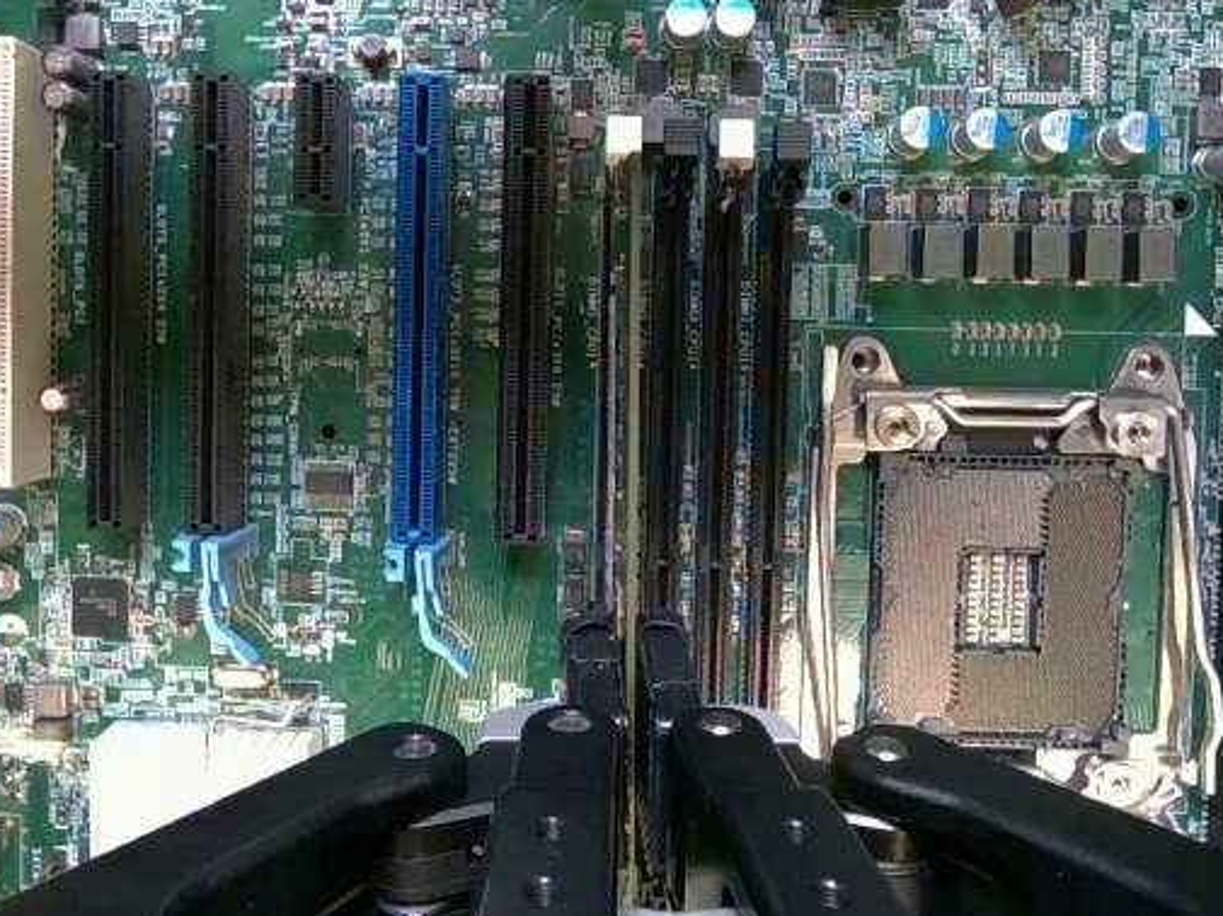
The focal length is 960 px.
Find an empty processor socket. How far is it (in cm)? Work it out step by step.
Position in the image: (994, 577)
Endpoints: (1005, 745), (1018, 459)
Apparent size = sqrt((1018 - 1005)^2 + (745 - 459)^2) = 286 px
True size: about 5.7 cm
Depth = focal length * true size / apparent size = 960 * 5.7 / 286 = 19.1 cm
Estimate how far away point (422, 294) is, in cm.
18.6
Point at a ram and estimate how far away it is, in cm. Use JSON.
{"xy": [623, 391], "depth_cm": 19.0}
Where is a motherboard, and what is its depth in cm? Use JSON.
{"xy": [330, 391], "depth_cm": 19.4}
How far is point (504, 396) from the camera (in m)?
0.189
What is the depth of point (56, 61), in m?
0.182
